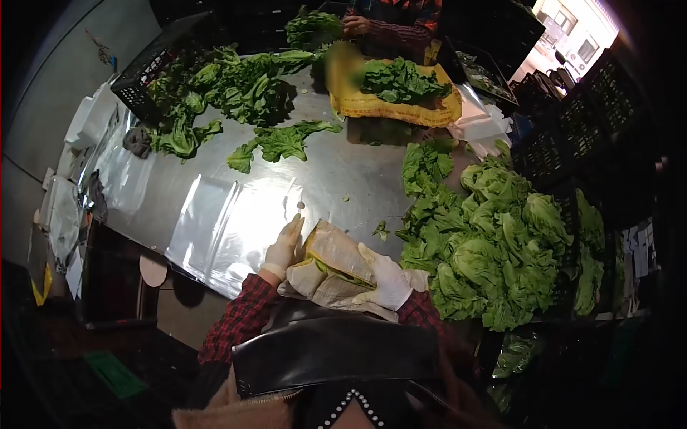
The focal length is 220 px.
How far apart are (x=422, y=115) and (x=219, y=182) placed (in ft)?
2.478

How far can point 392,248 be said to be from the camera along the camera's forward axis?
0.656m

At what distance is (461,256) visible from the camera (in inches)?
20.69

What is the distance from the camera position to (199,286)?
4.173 feet

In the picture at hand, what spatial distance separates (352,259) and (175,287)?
1.604 m

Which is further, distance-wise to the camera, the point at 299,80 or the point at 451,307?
the point at 299,80

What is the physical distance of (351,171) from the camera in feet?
2.413

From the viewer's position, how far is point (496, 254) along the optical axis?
1.665 feet

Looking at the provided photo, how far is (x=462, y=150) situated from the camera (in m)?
0.806

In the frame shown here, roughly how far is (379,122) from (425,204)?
1.201ft

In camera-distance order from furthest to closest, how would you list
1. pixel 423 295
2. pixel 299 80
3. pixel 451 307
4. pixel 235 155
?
pixel 299 80 > pixel 235 155 > pixel 451 307 > pixel 423 295

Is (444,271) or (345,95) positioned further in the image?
(345,95)

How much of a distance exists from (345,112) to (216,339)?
0.712 meters

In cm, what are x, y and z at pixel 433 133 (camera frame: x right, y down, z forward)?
(39.9, -32.7, 78.4)

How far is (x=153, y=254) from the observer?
93.4 cm

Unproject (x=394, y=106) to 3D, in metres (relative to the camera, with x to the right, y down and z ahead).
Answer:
(0.202, -0.361, 0.659)

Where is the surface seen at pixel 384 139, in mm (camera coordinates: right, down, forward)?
(187, -280, 779)

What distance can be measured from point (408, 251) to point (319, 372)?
522 mm

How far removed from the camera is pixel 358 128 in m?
0.764

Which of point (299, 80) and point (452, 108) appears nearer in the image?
point (452, 108)

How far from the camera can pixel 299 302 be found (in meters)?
0.592

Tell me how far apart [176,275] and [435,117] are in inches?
72.35

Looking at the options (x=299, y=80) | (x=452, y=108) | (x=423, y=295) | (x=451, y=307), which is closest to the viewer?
(x=423, y=295)
